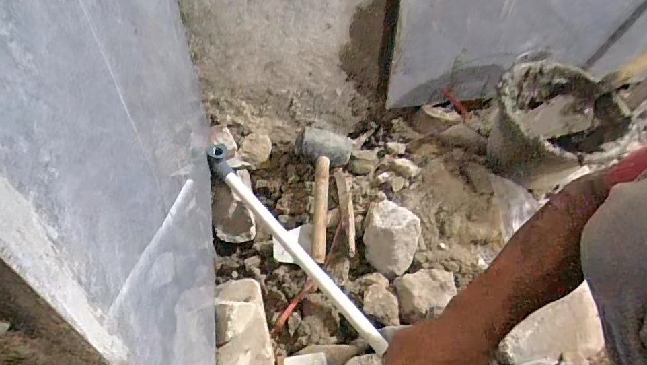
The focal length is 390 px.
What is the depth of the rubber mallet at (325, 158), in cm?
75.8
